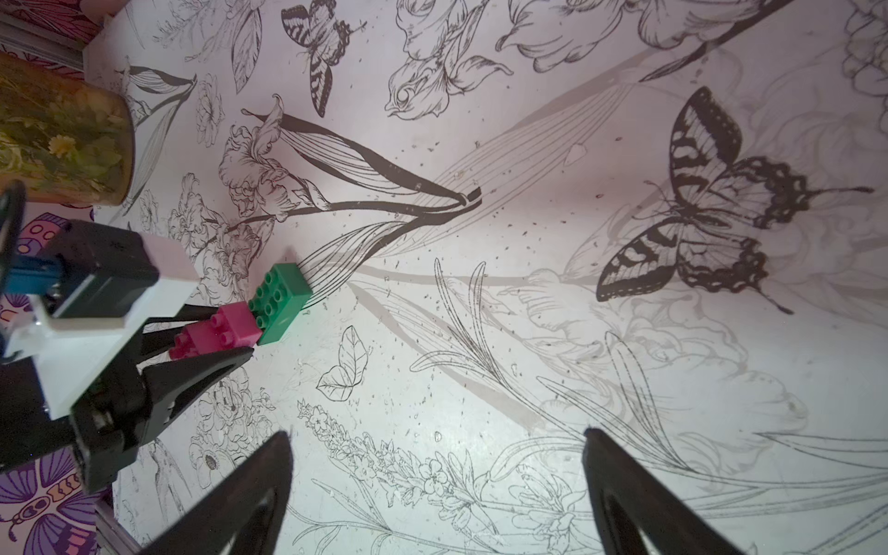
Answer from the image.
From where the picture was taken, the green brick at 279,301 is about 24.2 cm away.
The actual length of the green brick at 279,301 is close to 5.4 cm.
